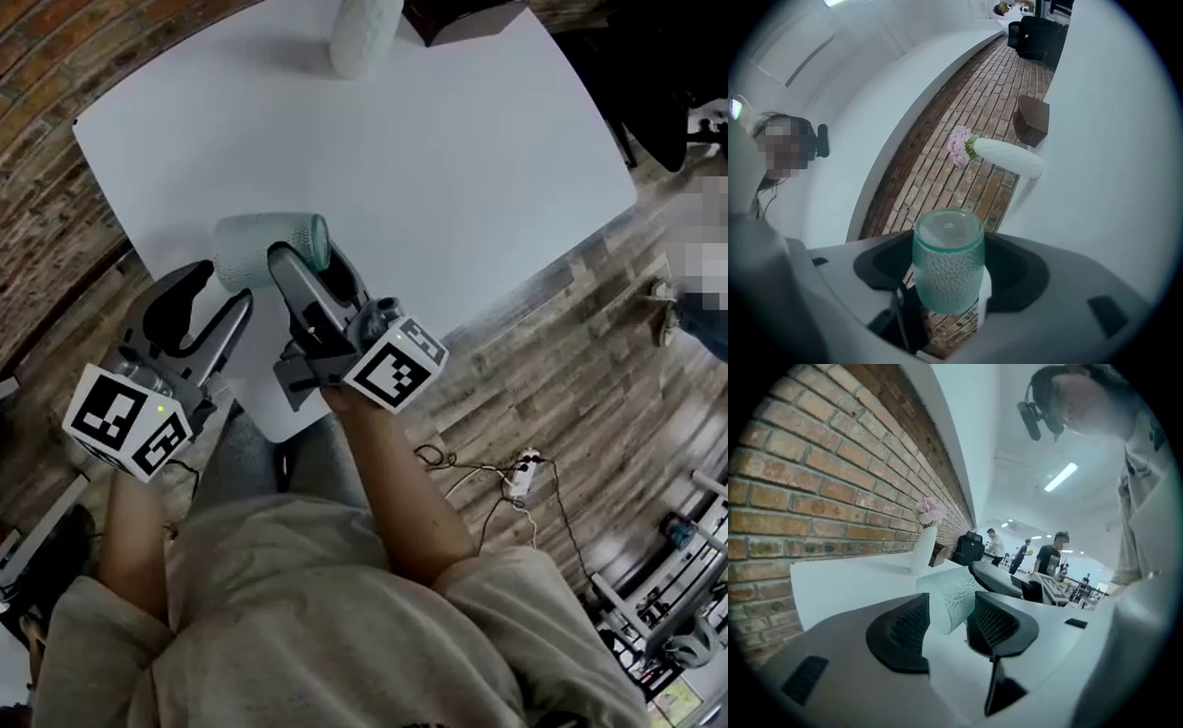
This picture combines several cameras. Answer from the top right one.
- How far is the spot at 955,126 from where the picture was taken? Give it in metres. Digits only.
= 0.587
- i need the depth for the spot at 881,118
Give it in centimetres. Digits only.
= 58.4
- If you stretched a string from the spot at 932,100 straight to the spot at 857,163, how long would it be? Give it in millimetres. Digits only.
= 683
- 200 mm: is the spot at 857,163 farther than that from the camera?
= yes
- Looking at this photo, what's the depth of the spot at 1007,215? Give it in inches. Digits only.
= 15.4
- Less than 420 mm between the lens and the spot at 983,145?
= yes
